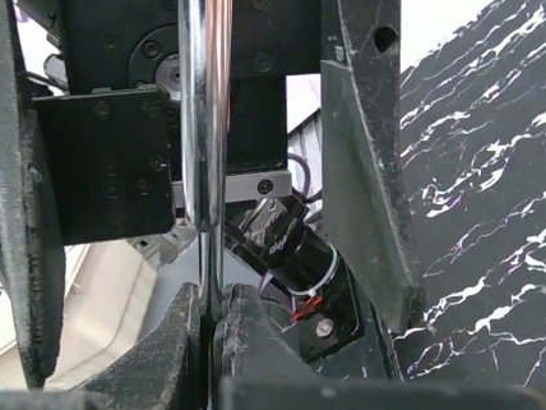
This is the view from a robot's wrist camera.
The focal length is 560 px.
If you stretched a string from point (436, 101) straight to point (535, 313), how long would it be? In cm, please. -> approx 31.6 cm
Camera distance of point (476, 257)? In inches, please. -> It's 18.1 in away.
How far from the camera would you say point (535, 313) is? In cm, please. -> Depth: 39.3 cm.
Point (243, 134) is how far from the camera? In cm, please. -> Around 19.9 cm.
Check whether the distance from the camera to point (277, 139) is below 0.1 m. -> no
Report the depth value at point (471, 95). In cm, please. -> 60.3 cm or so.
